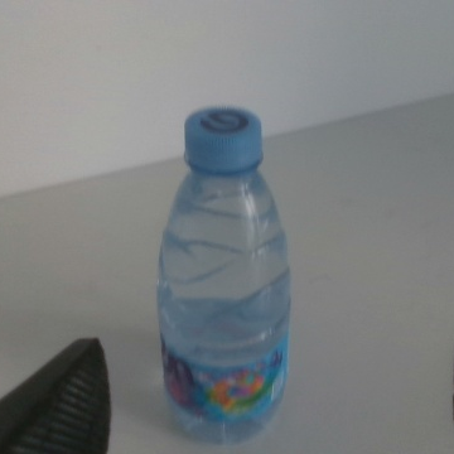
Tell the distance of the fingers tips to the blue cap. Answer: 0.131 metres
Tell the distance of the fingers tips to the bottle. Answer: 0.169 metres
